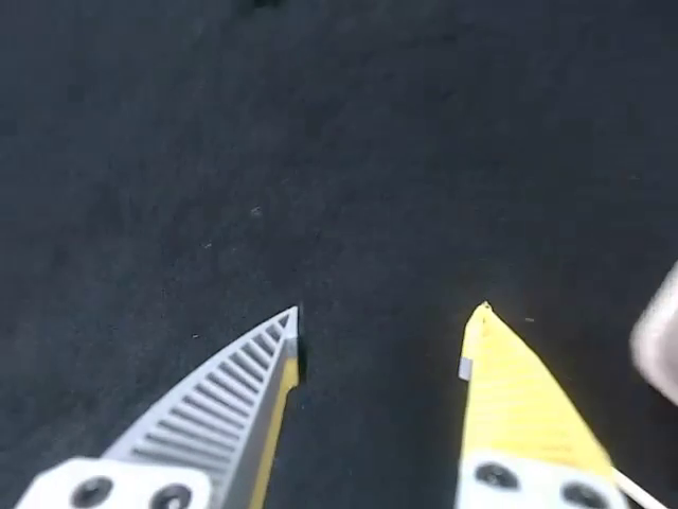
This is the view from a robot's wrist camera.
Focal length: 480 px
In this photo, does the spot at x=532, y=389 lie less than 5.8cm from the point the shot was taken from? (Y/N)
N
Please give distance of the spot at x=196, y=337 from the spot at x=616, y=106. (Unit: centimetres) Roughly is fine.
23
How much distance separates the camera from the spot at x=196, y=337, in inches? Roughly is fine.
8
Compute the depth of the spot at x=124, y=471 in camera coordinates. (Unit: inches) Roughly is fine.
3
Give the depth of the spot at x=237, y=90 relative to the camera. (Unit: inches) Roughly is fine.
9
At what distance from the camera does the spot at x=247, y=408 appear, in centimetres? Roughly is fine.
9
